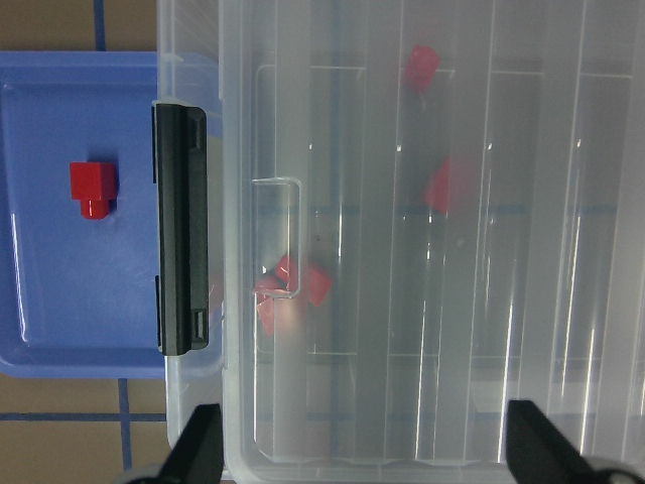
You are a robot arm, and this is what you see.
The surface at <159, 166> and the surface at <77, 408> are 35.9 cm apart.
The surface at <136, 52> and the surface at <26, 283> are 27.2 cm apart.
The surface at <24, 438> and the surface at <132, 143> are 36.0 cm apart.
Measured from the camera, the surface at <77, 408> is 52.5 cm away.
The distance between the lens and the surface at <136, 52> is 45.0 cm.
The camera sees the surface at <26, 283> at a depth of 50.3 cm.
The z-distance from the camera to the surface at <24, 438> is 53.1 cm.
